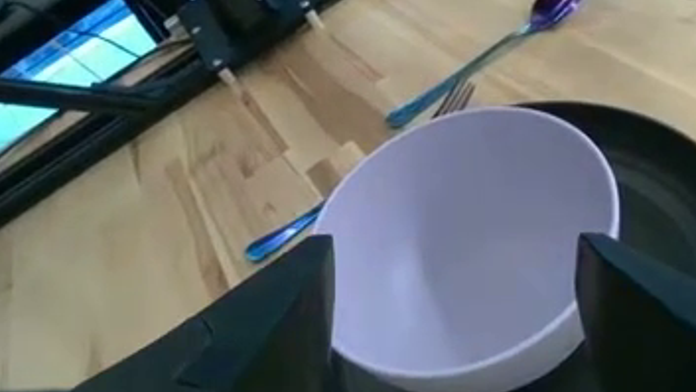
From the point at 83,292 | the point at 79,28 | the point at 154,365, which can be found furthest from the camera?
the point at 79,28

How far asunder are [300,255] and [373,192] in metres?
0.256

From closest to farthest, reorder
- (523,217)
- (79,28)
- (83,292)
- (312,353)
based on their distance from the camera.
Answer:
(312,353)
(523,217)
(83,292)
(79,28)

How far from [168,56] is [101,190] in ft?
0.625

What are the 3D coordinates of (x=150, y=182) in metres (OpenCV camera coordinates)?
(-0.182, -0.014, 0.617)

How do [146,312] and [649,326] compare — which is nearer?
[649,326]

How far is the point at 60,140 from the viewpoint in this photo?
716 millimetres

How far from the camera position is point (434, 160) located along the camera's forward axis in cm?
35.6

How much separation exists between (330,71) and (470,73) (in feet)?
0.507

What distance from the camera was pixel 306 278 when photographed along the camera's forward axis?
8.8 cm

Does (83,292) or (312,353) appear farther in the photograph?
(83,292)

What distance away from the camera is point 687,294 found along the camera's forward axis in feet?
0.255

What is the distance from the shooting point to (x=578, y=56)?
465mm

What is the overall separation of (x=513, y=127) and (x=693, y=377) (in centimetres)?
27.1

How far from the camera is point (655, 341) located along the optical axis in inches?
3.04

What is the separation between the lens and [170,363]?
2.64 inches

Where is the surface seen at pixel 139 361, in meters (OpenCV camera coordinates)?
(-0.021, 0.017, 0.068)

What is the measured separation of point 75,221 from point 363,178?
1.256 feet

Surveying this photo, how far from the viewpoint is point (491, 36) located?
20.90 inches

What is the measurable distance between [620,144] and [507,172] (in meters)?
0.079

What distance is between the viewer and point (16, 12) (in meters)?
1.000

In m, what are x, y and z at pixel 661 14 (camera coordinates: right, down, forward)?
(0.234, -0.135, 0.453)

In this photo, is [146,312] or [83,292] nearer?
[146,312]
